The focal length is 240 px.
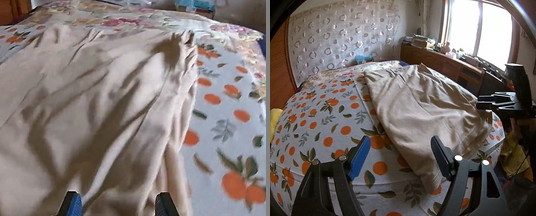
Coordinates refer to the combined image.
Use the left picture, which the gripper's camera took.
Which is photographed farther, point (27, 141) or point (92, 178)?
point (27, 141)

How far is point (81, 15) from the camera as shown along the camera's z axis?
1241 millimetres

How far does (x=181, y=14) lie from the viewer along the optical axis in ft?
4.350

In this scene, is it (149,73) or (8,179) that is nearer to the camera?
(8,179)

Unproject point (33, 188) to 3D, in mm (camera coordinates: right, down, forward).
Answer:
(-66, 52, 140)

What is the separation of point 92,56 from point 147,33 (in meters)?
0.103

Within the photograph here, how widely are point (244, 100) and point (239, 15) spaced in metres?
1.911

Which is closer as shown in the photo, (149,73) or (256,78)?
(149,73)

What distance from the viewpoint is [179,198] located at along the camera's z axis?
140mm

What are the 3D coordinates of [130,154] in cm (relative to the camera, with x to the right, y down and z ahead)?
(-0.1, 3.1, 15.9)

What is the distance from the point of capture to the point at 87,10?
4.233ft

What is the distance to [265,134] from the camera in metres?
0.201

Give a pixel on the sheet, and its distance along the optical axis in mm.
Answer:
(230, 123), 210 mm

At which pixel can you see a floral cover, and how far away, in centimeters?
[119,20], 119.9 centimeters

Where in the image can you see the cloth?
(51,123)

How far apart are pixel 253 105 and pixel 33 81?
23.9 centimetres

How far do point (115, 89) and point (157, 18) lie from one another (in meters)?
1.146

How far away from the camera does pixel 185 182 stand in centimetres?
15.3

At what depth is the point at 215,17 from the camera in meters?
1.835

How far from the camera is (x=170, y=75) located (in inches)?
9.63
